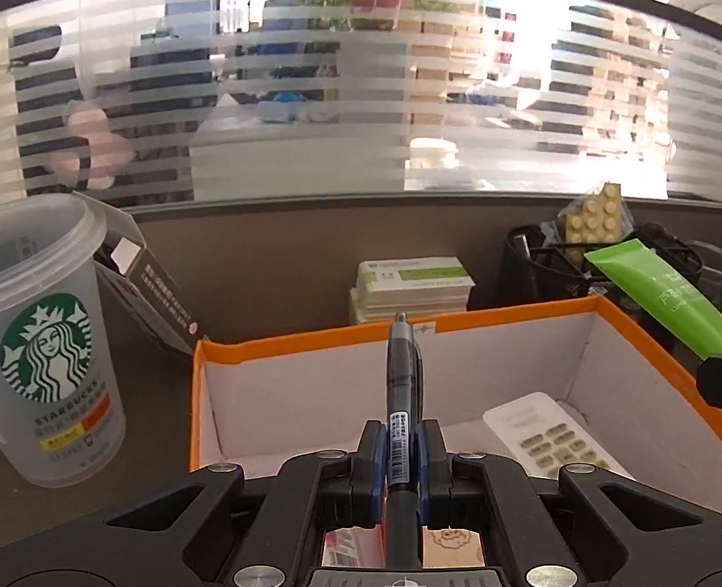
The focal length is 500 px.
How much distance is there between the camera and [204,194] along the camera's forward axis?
1.367ft

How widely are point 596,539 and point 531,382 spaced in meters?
0.319

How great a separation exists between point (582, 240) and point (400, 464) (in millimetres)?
415

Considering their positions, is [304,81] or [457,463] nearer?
[457,463]

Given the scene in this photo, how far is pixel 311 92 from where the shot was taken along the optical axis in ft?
1.273

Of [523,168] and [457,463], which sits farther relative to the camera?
[523,168]

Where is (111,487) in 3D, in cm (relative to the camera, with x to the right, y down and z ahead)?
(-18.5, 13.9, 31.3)

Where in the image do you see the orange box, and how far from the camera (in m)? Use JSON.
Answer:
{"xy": [684, 378], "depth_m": 0.264}

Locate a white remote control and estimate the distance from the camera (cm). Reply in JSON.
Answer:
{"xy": [554, 442], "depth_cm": 27.9}

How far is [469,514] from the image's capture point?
0.304 feet

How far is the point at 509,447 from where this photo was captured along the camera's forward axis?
280mm

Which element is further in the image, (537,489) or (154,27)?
(154,27)

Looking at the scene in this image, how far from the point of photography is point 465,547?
0.248 meters

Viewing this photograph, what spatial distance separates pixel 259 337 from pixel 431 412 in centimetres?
20.1

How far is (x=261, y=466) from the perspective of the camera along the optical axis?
0.339 metres

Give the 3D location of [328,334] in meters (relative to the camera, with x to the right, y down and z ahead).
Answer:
(-0.020, 0.025, 0.304)

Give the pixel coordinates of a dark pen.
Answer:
[403,385]

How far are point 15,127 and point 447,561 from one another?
47.7cm

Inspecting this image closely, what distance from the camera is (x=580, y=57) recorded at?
0.398 metres

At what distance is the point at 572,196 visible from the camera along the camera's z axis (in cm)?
46.6
